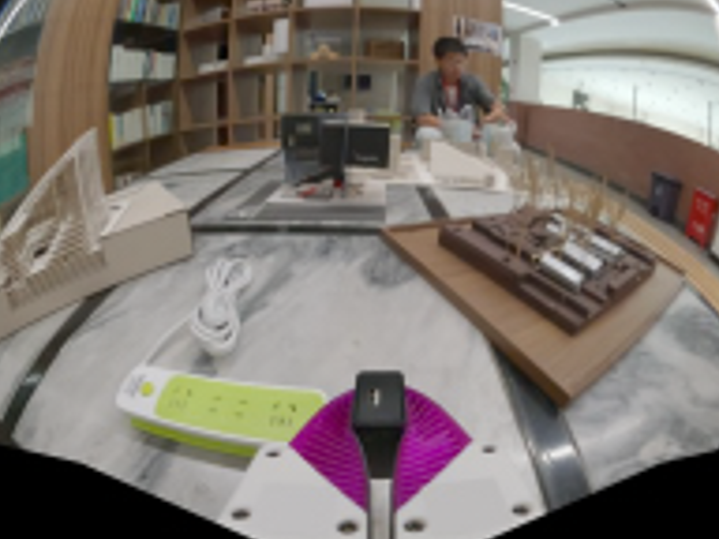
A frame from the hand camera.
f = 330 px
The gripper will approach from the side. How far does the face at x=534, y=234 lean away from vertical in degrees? 88
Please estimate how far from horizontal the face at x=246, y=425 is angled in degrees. 1
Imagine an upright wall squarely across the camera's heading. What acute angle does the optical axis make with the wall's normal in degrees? 30
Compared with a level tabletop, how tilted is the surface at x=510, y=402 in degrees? 0
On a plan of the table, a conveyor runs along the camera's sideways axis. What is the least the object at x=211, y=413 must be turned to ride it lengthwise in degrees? 1
